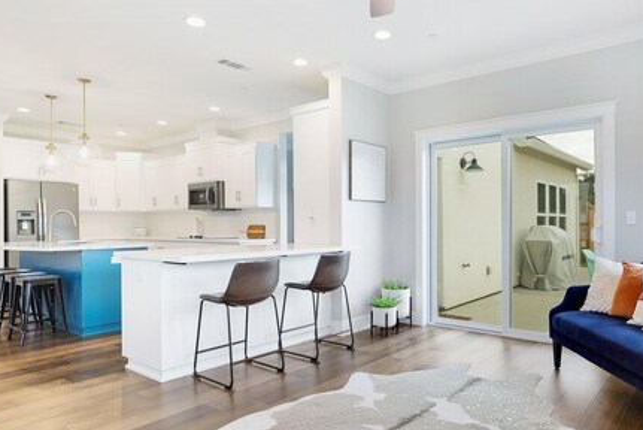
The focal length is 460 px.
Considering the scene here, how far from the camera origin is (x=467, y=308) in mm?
4991

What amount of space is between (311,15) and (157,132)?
211 inches

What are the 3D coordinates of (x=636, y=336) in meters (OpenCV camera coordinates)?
(1.82, 0.70, 2.48)

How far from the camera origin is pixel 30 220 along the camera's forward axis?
7.30m

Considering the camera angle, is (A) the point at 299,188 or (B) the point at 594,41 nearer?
(B) the point at 594,41

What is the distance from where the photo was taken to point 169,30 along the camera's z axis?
13.2 feet

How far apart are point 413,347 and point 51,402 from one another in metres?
2.77

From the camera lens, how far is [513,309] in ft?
14.6

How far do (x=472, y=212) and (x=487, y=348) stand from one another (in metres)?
1.51

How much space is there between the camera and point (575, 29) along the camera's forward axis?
3.71 metres

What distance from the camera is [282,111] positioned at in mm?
6685

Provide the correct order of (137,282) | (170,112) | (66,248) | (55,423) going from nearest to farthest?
(55,423)
(137,282)
(66,248)
(170,112)

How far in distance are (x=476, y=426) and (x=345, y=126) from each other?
316 centimetres

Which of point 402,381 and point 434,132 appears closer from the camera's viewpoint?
point 402,381

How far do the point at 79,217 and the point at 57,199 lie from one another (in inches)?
25.8

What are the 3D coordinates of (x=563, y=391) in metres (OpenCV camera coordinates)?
(1.62, 1.18, 2.91)

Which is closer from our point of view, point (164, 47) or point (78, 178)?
point (164, 47)

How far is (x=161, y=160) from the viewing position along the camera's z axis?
806cm

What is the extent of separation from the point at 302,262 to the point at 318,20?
2.17 m

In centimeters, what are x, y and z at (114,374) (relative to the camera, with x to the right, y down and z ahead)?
(-155, 121, 369)

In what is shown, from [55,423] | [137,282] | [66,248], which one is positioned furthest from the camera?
[66,248]

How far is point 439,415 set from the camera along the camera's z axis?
8.63 ft

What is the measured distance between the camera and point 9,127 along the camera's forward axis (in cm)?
782
